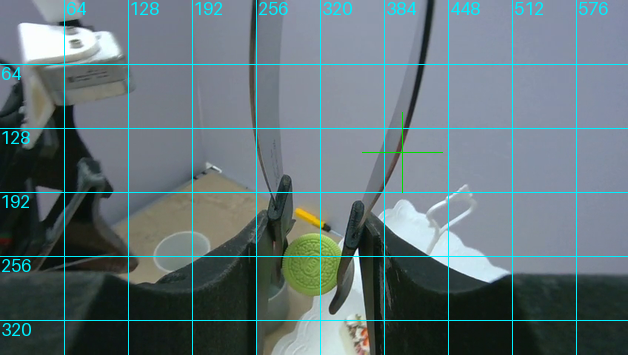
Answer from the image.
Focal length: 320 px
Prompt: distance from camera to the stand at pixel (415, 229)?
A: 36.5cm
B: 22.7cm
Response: A

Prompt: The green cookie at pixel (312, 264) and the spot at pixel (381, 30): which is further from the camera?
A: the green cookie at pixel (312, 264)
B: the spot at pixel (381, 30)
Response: B

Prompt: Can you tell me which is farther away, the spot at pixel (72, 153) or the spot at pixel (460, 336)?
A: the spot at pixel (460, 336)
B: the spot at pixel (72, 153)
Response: B

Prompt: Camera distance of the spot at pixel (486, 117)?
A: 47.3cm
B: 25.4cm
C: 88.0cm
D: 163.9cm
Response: A

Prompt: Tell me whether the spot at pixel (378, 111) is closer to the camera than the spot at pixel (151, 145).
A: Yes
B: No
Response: A

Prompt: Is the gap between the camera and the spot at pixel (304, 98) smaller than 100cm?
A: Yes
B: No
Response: A

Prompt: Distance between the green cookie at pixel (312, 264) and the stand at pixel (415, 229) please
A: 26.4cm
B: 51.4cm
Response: A

